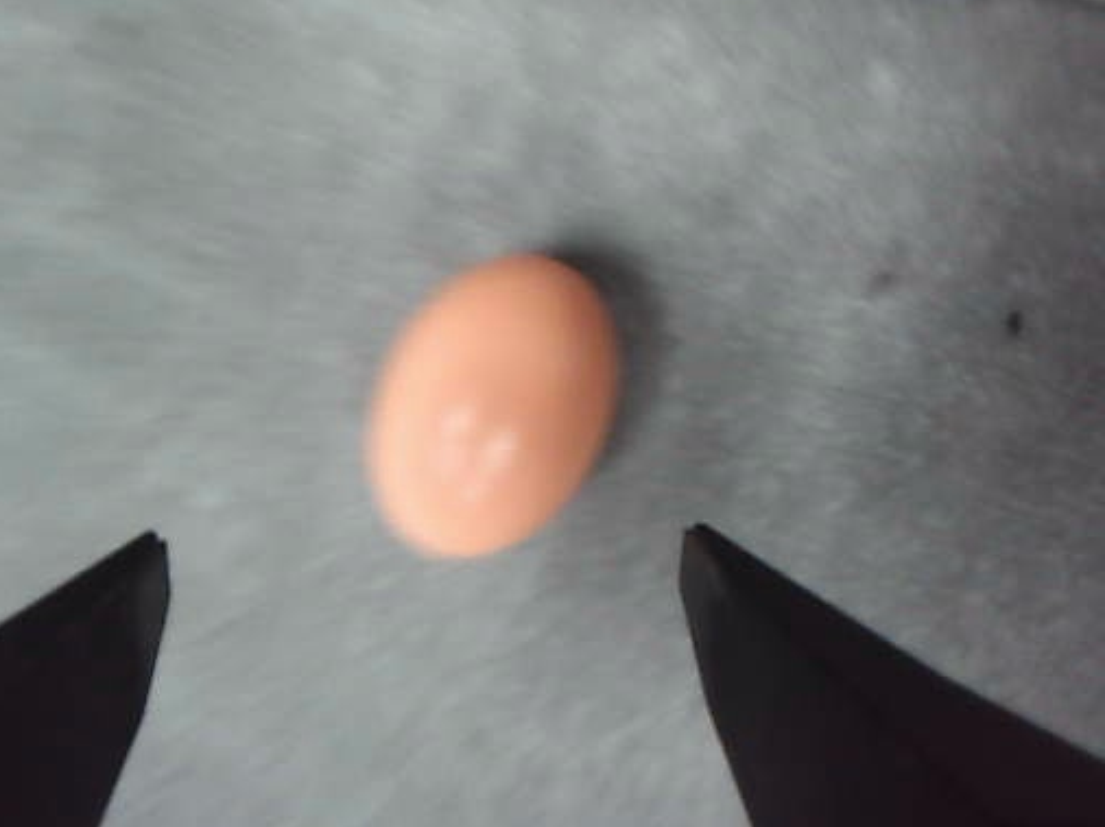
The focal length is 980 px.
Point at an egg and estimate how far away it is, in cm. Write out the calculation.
Position in the image: (490, 413)
Edges: (419, 550), (562, 265)
Size in the image = sqrt((562 - 419)**2 + (550 - 265)**2) = 319 px
Real size ~ 6.0 cm
Depth = focal length * real size / size in the image = 980 * 6.0 / 319 = 18.4 cm
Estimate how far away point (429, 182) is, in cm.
22.4
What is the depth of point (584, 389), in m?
0.176
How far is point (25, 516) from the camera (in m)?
0.235
